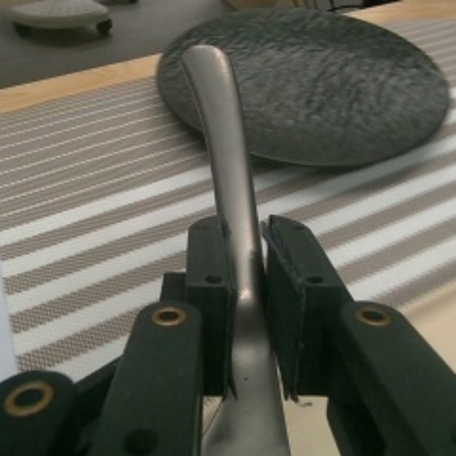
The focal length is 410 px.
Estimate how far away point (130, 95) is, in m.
0.317
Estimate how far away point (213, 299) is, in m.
0.073
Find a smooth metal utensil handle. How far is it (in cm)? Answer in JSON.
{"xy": [246, 432], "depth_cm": 7.6}
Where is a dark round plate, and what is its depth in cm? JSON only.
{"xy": [344, 90], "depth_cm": 30.7}
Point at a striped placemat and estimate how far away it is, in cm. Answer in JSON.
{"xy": [97, 166], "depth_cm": 26.6}
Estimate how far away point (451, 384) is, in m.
0.052
